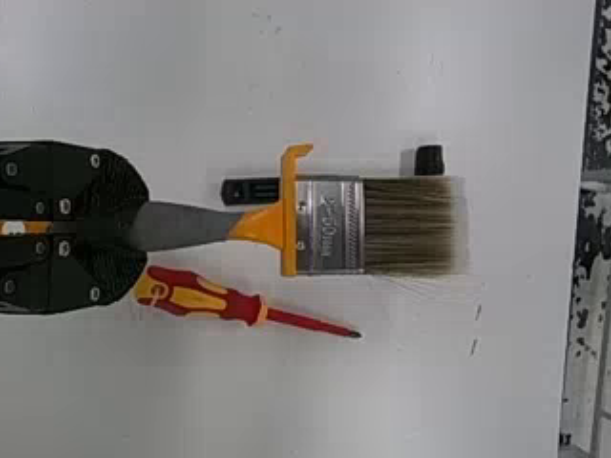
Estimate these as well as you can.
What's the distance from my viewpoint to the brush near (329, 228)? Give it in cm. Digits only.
19.9

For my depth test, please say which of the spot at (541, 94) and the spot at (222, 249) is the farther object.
spot at (541, 94)

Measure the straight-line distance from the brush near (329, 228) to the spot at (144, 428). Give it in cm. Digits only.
23.1

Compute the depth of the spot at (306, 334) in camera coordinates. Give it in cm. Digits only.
36.0

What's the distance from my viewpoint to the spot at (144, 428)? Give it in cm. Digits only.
30.7

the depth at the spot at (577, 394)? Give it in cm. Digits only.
168.3

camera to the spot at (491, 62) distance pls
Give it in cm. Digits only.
42.8

